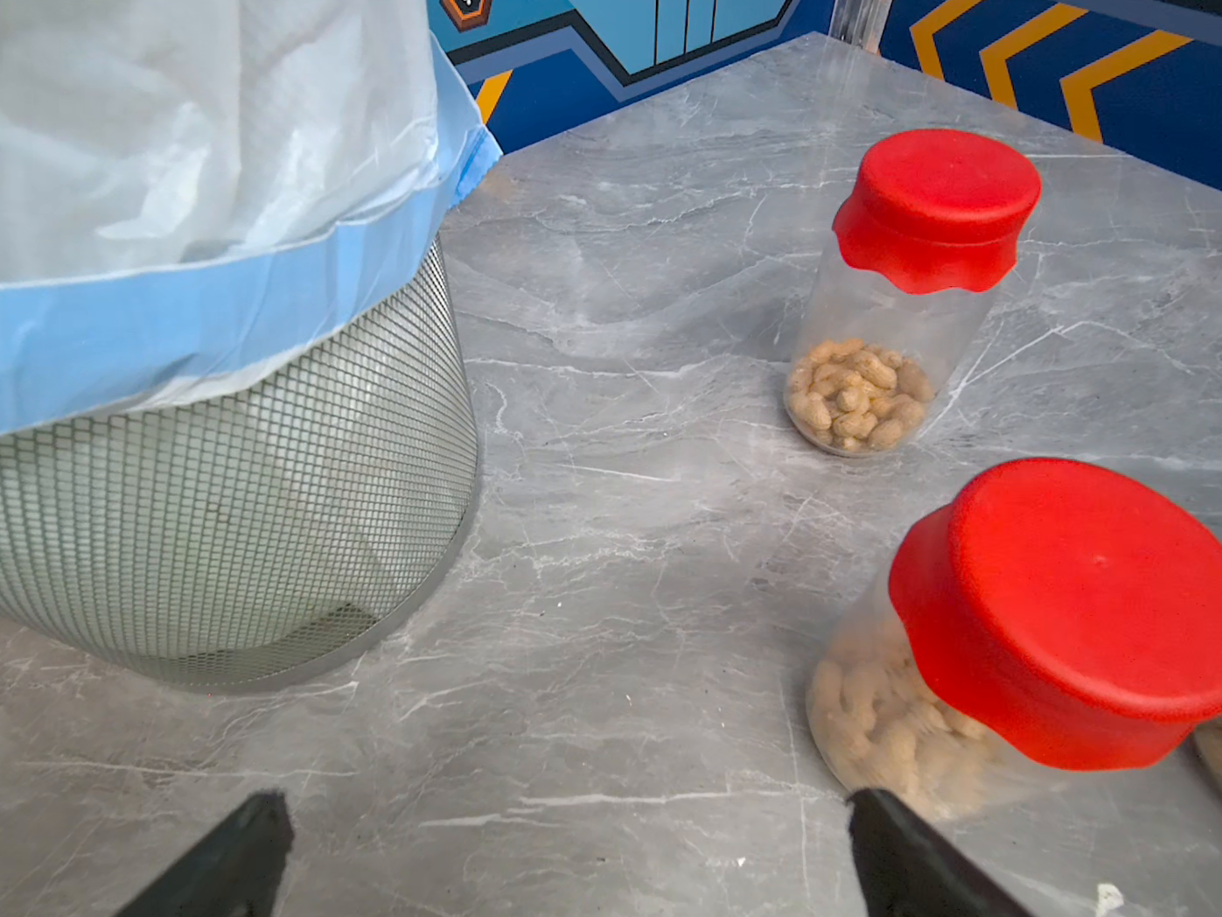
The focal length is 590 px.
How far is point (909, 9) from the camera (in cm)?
63.0
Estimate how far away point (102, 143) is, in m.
0.10
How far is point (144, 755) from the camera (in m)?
0.26
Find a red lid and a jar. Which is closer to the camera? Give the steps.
Red lid: pixel (1078, 611), depth ≈ 13.7 cm
Jar: pixel (920, 246), depth ≈ 22.9 cm
Compare the depths: 13.7 < 22.9
Answer: red lid
